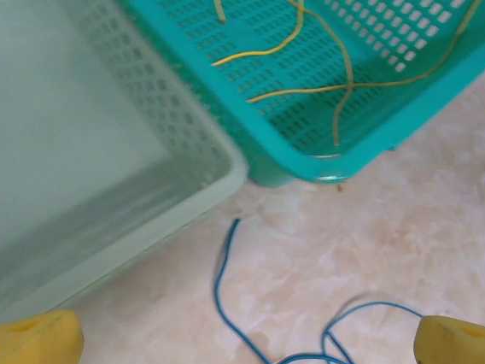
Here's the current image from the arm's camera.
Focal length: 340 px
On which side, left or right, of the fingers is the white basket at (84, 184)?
Left.
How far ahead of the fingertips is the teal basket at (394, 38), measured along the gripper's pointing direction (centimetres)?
29.7 centimetres.
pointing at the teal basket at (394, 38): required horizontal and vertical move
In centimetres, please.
Right: 14.3 centimetres; up: 7.8 centimetres.
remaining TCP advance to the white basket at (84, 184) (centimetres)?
16.1 centimetres.
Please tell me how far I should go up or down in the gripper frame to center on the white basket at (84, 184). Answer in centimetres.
Down: 2.1 centimetres.
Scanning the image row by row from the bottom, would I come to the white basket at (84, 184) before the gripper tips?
No.
